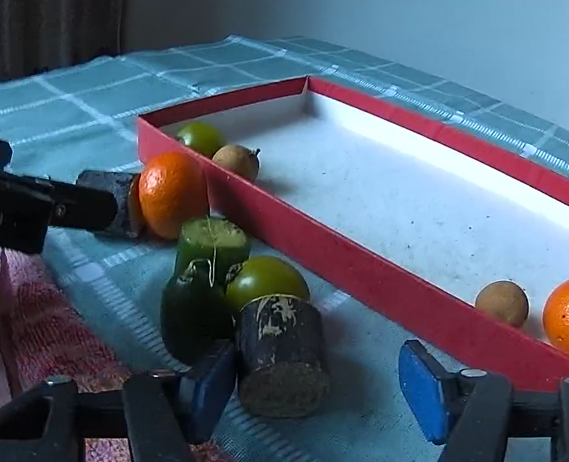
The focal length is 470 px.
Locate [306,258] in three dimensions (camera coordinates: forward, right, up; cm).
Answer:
(23.4, 1.1, -1.4)

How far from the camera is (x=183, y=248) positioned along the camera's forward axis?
0.21 m

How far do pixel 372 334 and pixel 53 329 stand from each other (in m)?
0.14

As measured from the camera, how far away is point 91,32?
107.9cm

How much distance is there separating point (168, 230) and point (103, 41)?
3.574ft

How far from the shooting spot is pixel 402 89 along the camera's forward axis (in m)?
0.55

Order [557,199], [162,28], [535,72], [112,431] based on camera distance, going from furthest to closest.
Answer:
[162,28] > [535,72] > [557,199] > [112,431]

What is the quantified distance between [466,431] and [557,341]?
160 mm

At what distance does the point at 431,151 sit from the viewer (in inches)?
14.29

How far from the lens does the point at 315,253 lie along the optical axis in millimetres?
227

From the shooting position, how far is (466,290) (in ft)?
0.79

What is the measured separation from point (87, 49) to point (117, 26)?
0.321ft

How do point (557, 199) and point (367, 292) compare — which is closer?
point (367, 292)

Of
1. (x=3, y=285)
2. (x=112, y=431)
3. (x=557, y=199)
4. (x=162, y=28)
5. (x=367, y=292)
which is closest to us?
(x=112, y=431)

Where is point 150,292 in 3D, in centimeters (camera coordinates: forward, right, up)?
(21.6, -6.3, -2.9)

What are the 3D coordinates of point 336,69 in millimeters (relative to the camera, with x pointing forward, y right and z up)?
(593, 66, 212)

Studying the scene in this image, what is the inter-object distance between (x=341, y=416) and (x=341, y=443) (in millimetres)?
12

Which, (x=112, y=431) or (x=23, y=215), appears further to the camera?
(x=23, y=215)

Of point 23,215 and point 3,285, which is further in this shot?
point 3,285

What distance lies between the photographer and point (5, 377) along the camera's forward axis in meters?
0.15

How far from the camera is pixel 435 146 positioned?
0.36 metres

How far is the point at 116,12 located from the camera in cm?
106.4
